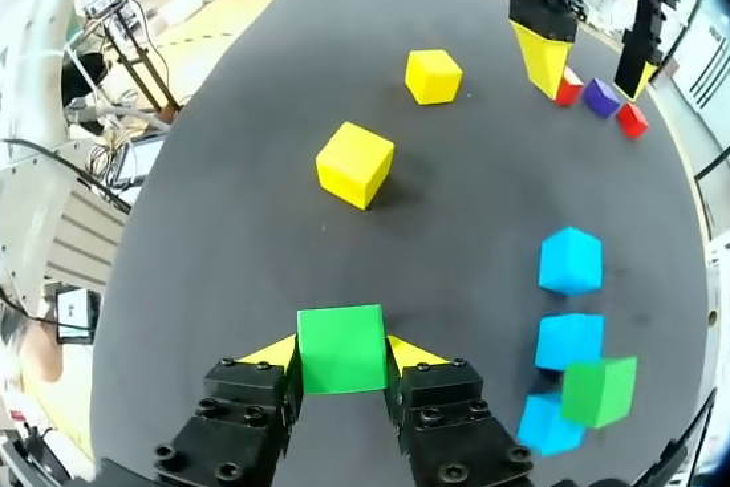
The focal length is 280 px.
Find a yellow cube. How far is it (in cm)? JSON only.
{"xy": [352, 166], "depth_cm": 13.4}
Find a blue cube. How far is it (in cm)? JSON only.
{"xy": [571, 256], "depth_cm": 11.8}
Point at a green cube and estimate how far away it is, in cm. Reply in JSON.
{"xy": [340, 340], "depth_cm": 8.9}
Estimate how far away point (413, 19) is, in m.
0.233
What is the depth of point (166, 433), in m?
0.113
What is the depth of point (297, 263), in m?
0.149
